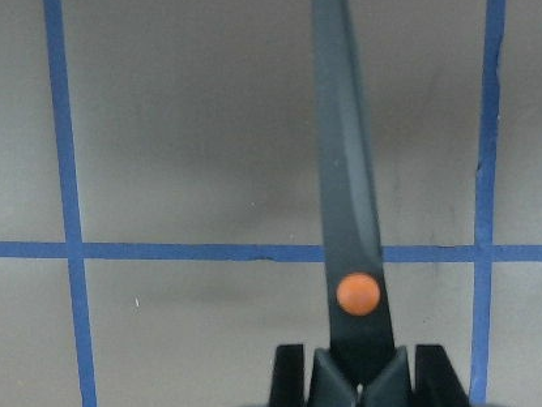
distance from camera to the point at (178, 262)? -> I'd estimate 35.8 cm.
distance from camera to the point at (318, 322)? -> I'd estimate 35.1 cm.
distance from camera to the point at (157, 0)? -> I'd estimate 34.3 cm.
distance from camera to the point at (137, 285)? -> I'd estimate 36.2 cm.
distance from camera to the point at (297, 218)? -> I'd estimate 34.6 cm.
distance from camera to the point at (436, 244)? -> I'd estimate 33.8 cm.
